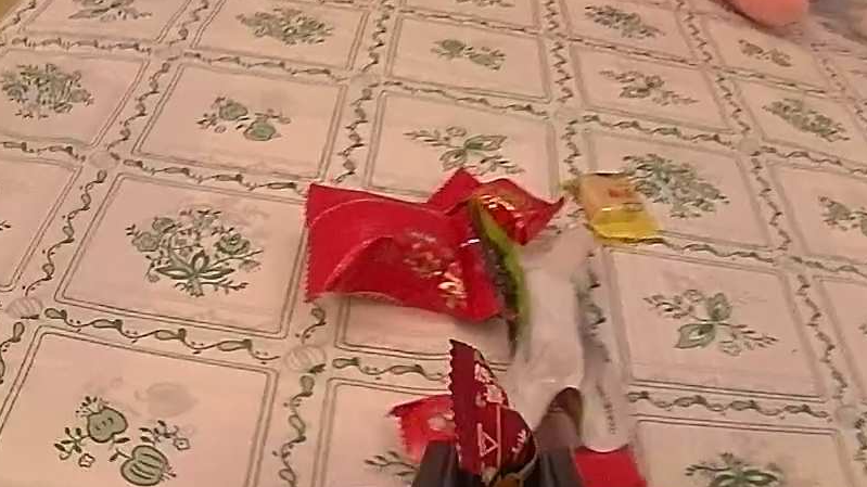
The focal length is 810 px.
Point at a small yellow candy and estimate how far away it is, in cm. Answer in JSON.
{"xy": [617, 212], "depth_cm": 33.7}
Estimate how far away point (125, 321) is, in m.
0.251
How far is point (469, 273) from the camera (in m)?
0.286
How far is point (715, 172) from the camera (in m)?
0.396
